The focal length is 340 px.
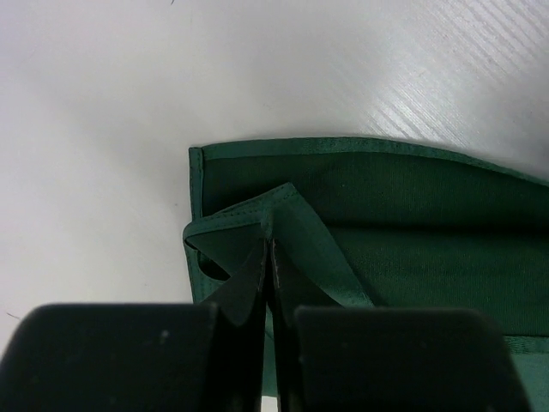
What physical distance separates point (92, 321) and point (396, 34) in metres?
0.154

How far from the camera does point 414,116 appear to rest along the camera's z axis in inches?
5.93

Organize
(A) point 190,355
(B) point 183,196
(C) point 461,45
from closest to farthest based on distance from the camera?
1. (A) point 190,355
2. (C) point 461,45
3. (B) point 183,196

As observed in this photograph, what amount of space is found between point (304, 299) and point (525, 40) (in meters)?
0.139

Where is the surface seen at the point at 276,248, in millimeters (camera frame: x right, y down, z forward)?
(1, 16, 134)

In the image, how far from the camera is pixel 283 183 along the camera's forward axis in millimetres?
171

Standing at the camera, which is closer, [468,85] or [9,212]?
[468,85]

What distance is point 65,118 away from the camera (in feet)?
0.597

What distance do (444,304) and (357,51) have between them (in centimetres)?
12.2

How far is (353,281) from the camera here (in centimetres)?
16.0

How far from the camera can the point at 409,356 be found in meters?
0.031

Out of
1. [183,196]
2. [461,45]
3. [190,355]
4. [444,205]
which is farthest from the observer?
[183,196]

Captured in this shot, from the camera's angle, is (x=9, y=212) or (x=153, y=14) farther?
(x=9, y=212)

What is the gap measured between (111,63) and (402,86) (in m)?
0.141

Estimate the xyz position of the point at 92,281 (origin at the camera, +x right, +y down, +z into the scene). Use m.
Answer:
(-0.118, 0.047, 0.215)

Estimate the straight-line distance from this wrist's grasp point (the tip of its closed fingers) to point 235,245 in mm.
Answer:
22

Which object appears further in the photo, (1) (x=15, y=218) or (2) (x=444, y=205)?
(1) (x=15, y=218)

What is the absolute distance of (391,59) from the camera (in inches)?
5.71

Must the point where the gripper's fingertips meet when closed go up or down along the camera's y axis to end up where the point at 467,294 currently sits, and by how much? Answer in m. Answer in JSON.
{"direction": "down", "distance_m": 0.022}

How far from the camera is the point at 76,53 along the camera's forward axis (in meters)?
0.170

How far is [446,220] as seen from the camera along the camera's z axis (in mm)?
161

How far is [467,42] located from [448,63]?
0.033ft

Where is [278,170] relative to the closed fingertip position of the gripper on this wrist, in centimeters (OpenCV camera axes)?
(0.5, -3.7, 2.0)

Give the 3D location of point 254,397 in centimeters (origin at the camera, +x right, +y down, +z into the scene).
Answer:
(-0.5, 4.3, 7.5)

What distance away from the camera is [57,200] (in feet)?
0.656

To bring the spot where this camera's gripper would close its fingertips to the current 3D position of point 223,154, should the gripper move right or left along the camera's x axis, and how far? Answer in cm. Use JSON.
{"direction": "left", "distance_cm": 2.3}

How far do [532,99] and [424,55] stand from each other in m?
0.049
